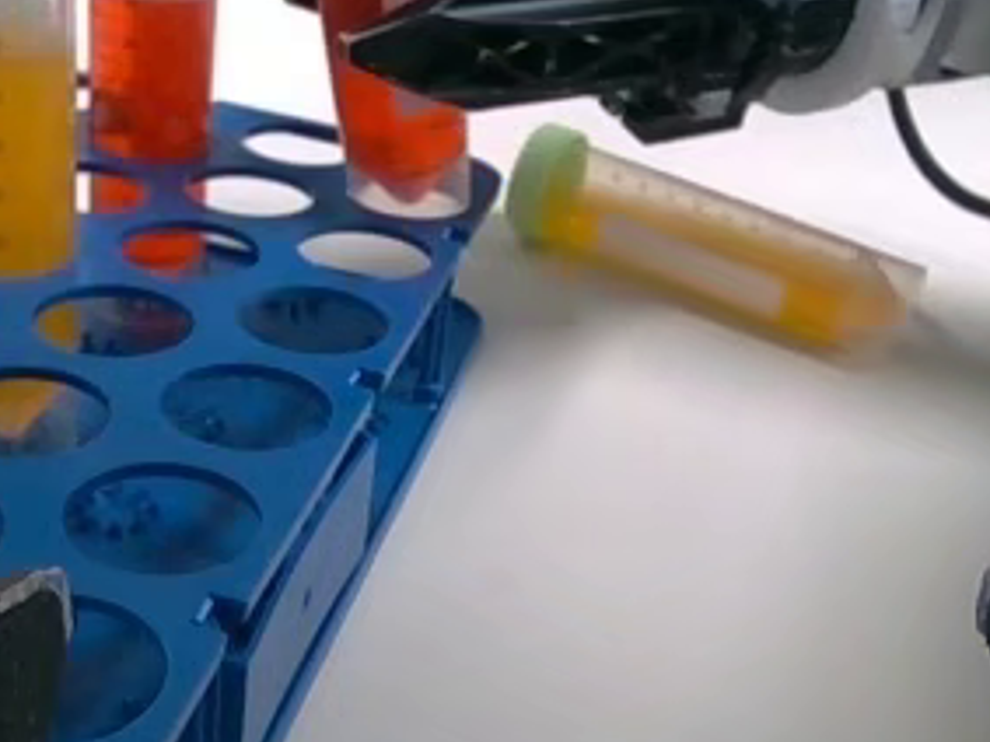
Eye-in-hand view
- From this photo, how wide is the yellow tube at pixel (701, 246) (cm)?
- Around 3.2 cm
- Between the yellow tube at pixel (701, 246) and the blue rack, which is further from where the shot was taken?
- The yellow tube
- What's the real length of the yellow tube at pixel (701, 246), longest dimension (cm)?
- Around 11.8 cm
